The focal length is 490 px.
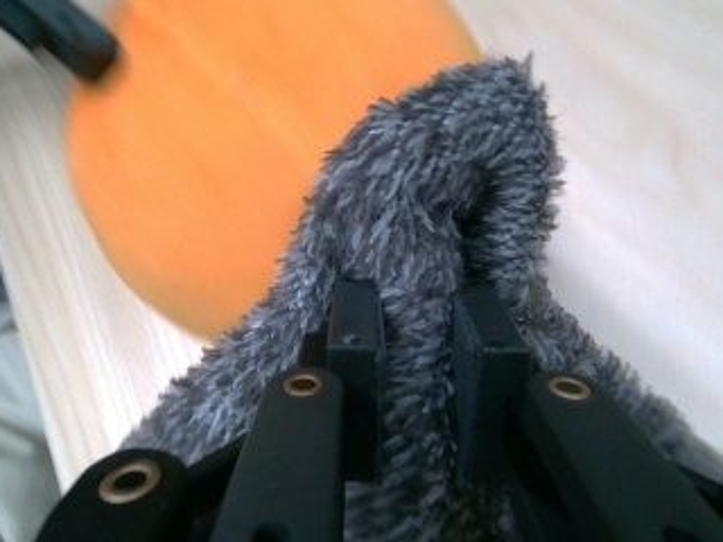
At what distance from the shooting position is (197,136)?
12.9 cm

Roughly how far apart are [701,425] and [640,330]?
31mm

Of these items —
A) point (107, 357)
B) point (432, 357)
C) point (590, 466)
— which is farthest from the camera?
point (107, 357)

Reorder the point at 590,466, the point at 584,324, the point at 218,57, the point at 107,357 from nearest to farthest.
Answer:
1. the point at 590,466
2. the point at 218,57
3. the point at 584,324
4. the point at 107,357

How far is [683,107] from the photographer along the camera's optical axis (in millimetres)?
191

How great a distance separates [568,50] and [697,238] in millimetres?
102

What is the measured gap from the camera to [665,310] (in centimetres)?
15.6

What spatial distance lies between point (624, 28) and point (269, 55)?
0.173m

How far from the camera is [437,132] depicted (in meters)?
0.090

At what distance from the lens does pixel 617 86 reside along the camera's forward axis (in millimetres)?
201

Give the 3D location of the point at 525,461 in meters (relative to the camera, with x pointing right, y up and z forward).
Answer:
(0.022, -0.026, 0.066)

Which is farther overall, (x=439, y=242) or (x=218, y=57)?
(x=218, y=57)

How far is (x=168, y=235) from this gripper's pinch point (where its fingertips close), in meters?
0.065

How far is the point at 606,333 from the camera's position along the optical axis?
0.511 feet

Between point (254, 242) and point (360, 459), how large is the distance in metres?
0.074

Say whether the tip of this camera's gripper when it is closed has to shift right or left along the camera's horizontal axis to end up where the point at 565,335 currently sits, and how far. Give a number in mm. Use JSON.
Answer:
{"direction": "right", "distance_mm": 33}

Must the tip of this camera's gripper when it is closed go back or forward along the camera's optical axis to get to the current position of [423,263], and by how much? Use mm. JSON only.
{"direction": "back", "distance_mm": 23}

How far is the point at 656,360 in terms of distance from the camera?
150 millimetres

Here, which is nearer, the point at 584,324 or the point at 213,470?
the point at 213,470

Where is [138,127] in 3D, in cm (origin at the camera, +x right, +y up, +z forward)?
(-5.9, 3.8, 13.0)

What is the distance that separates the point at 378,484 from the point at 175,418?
0.040m

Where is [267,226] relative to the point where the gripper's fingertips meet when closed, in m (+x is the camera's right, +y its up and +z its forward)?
(-0.033, 0.018, 0.019)

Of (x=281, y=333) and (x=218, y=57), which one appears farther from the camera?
(x=218, y=57)

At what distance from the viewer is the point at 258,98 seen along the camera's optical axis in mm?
129

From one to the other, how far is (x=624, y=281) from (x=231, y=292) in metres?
0.126

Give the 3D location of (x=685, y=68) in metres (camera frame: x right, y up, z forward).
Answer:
(0.132, 0.083, 0.200)

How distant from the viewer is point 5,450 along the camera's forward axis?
263 millimetres
